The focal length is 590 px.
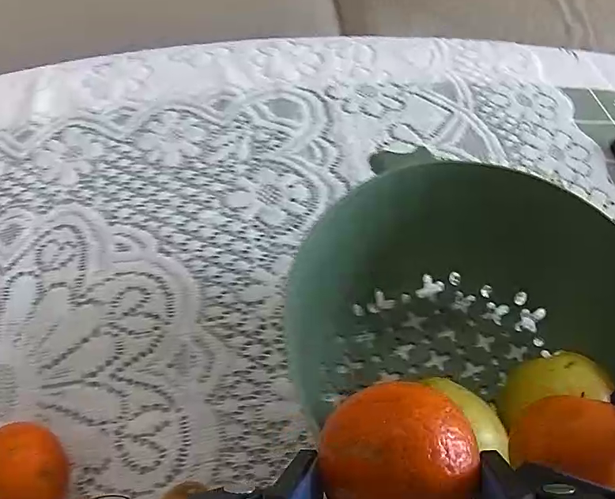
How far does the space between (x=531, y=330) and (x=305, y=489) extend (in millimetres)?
253

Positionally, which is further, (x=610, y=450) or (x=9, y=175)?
(x=9, y=175)

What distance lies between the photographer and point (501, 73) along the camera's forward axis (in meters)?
0.501

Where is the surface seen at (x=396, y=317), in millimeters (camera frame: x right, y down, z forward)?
(51, 38, 333)

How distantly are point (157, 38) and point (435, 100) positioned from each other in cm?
25.4

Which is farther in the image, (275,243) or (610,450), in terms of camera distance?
(275,243)

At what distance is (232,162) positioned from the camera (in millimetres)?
400

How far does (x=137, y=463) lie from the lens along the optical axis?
27.4 centimetres

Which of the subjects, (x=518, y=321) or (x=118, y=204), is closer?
(x=518, y=321)

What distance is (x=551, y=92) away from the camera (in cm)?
49.4

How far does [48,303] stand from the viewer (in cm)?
32.6

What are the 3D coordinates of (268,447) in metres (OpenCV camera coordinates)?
(-0.021, 0.098, 0.285)

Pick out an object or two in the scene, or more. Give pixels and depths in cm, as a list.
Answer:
- green colander (481, 225): 32.0 cm
- small orange (23, 470): 23.3 cm

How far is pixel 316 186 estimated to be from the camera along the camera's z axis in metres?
0.393

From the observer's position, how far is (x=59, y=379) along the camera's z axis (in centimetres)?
29.7

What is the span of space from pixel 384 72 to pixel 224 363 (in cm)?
29.0

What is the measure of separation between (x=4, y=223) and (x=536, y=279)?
0.340 meters

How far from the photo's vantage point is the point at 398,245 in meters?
0.318
